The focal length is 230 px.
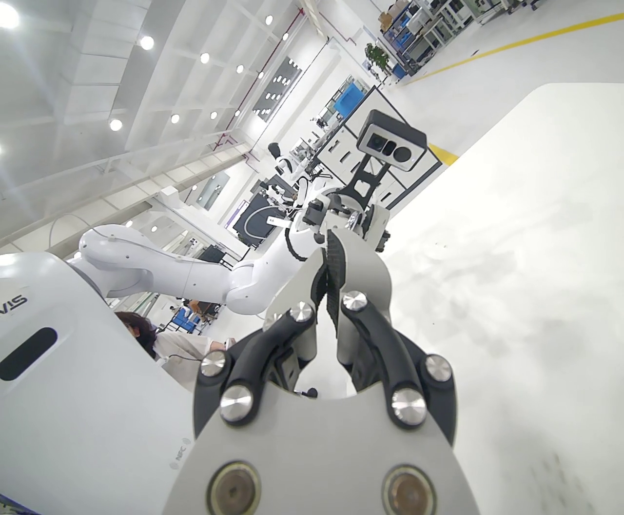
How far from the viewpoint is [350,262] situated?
0.101 meters

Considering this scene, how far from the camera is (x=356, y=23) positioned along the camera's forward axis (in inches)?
176.78

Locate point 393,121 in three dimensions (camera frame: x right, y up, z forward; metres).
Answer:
(0.080, 0.123, 0.228)

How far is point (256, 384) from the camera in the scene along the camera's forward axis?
0.205ft

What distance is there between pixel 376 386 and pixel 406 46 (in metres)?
5.870

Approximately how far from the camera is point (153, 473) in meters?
0.274

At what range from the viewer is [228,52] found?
4.072m

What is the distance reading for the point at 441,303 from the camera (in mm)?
331

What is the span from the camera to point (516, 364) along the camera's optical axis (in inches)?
8.31

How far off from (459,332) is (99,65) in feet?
13.295

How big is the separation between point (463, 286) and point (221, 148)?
6.413m

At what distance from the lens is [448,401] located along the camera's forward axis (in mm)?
60

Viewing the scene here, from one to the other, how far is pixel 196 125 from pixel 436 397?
19.876 ft

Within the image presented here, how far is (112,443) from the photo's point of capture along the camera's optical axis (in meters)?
0.261

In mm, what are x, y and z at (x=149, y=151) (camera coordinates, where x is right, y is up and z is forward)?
(-3085, 1765, 4246)

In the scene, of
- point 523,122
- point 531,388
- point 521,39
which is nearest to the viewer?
point 531,388

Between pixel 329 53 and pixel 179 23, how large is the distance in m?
3.256

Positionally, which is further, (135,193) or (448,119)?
(135,193)

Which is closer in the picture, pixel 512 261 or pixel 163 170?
pixel 512 261

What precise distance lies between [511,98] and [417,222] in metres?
2.015

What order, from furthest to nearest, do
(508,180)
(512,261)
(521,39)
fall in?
(521,39) > (508,180) > (512,261)

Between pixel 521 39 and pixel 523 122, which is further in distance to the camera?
pixel 521 39

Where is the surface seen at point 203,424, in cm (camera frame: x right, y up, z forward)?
(-2.9, -4.7, 5.8)
